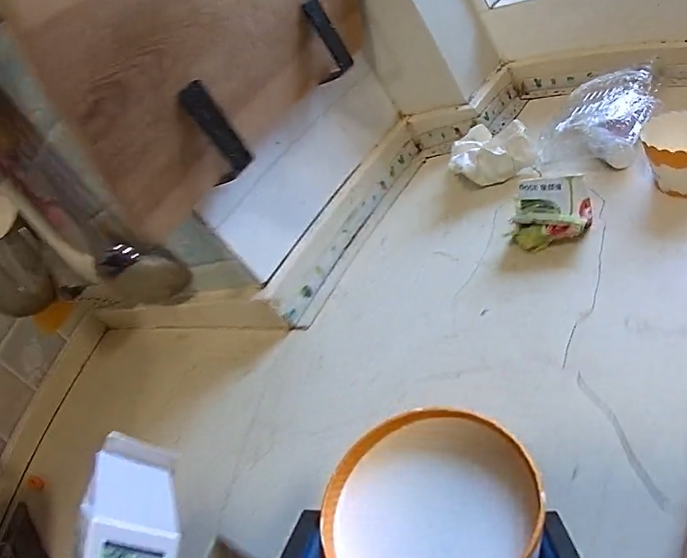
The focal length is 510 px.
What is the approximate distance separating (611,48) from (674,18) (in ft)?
0.27

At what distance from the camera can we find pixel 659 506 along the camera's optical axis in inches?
6.92

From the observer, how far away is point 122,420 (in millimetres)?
539

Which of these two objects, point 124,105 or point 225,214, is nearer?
point 124,105

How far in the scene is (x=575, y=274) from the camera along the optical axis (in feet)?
1.00

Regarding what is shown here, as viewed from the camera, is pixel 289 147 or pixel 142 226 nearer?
pixel 142 226

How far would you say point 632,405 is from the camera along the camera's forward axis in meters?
0.22

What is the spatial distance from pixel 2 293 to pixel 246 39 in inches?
16.49

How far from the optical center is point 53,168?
43.3 centimetres

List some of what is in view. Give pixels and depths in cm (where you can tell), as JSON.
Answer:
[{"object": "clear plastic bag", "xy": [600, 114]}, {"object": "crumpled white paper", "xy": [489, 153], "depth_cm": 41.0}, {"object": "orange-rimmed paper cup", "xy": [433, 525], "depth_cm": 9.6}]

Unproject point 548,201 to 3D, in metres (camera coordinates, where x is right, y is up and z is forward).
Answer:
(0.141, 0.059, 0.334)

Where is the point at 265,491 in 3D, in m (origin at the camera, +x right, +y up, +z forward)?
(-0.058, -0.144, 0.325)

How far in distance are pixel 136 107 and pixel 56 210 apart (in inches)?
8.91

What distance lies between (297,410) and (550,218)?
0.753ft

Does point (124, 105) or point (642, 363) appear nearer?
point (642, 363)

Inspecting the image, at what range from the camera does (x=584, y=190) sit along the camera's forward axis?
0.34 m

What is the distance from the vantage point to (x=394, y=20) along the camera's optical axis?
467mm

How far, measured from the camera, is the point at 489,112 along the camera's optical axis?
503mm
